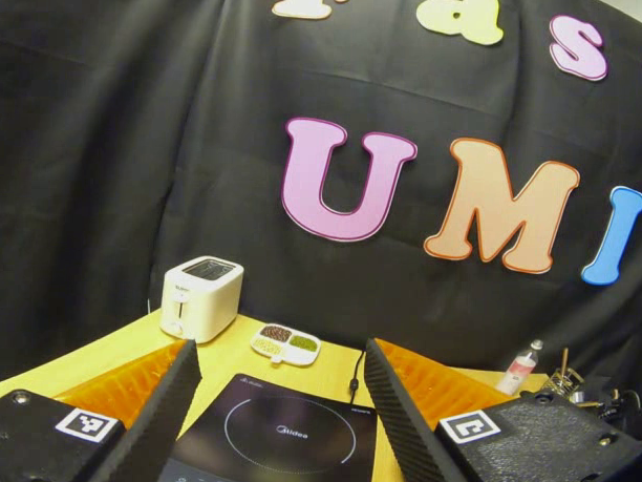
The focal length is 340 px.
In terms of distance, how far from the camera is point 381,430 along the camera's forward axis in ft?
1.76

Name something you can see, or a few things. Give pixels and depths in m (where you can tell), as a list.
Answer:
- small divided dish (285, 343): 0.760 m
- white toaster (199, 296): 0.626 m
- cooktop (283, 452)

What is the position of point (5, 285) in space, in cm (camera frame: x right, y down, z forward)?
(-66.4, 14.5, 48.0)

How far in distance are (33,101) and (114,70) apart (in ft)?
0.72

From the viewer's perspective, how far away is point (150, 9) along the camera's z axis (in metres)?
0.56

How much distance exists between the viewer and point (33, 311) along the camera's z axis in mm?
561

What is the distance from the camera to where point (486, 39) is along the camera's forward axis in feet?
2.06

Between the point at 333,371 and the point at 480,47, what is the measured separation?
941 mm

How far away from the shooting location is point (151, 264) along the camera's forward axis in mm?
878

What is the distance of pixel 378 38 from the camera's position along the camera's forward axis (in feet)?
2.29

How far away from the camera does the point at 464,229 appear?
2.355ft

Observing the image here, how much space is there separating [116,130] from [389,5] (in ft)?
2.64

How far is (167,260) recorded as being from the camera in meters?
0.89

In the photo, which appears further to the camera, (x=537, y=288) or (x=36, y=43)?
(x=537, y=288)

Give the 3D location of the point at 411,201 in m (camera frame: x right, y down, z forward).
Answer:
(0.208, -0.098, 0.741)

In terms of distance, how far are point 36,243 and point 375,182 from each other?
78.6 centimetres
